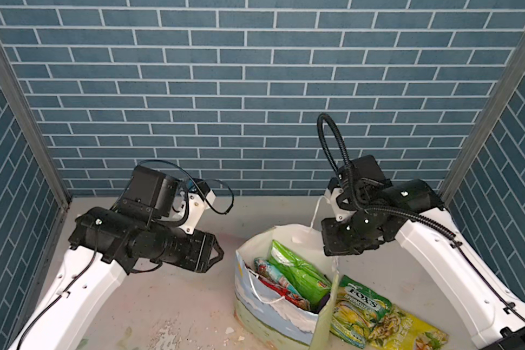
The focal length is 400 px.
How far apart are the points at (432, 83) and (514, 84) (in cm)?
18.7
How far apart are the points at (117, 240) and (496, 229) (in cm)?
97.8
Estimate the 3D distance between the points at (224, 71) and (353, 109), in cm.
34.8
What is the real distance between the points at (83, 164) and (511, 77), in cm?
113.7
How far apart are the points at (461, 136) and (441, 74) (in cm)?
22.8
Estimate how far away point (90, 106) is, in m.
1.023
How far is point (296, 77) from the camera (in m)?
0.963
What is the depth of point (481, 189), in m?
1.098
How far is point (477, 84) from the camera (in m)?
0.982
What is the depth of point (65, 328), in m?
0.434
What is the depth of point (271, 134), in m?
1.091
